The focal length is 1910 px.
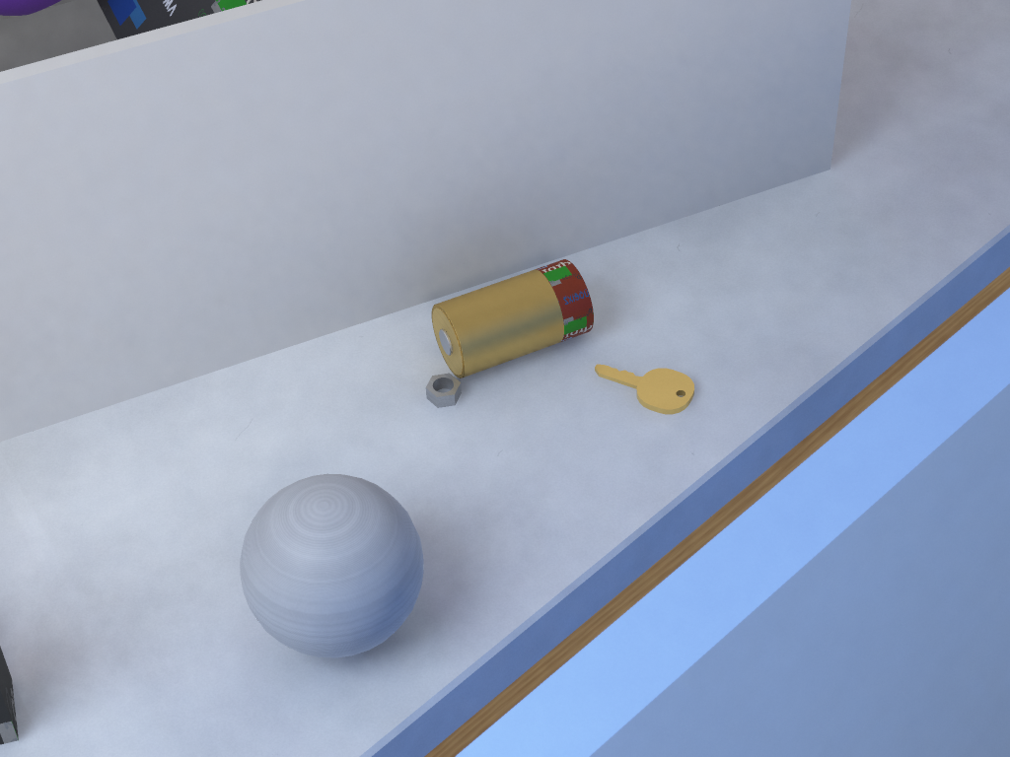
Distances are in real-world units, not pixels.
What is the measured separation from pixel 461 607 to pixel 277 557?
87 millimetres

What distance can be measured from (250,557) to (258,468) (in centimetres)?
10.1

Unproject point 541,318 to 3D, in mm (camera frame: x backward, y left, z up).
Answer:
(-794, -15, 25)

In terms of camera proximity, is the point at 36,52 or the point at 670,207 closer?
the point at 670,207

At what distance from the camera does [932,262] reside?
2.788ft

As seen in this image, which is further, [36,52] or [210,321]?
[36,52]

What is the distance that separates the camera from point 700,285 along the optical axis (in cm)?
84.3

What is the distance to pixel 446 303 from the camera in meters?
0.793

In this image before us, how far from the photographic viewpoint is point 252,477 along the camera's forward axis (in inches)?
30.30

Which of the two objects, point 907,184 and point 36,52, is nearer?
point 907,184

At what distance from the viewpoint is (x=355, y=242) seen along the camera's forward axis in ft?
2.621

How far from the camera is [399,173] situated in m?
0.784

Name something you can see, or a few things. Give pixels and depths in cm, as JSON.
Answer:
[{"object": "ball", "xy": [331, 566], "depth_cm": 66.1}, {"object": "key", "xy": [655, 387], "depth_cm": 79.5}]

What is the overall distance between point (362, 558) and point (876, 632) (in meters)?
0.225

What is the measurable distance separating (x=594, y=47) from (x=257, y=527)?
0.822 ft

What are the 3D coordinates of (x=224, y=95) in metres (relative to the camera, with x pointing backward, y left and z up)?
(-0.720, 0.106, 0.107)

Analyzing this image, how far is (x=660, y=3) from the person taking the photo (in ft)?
2.571

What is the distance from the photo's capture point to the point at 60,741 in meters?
0.683
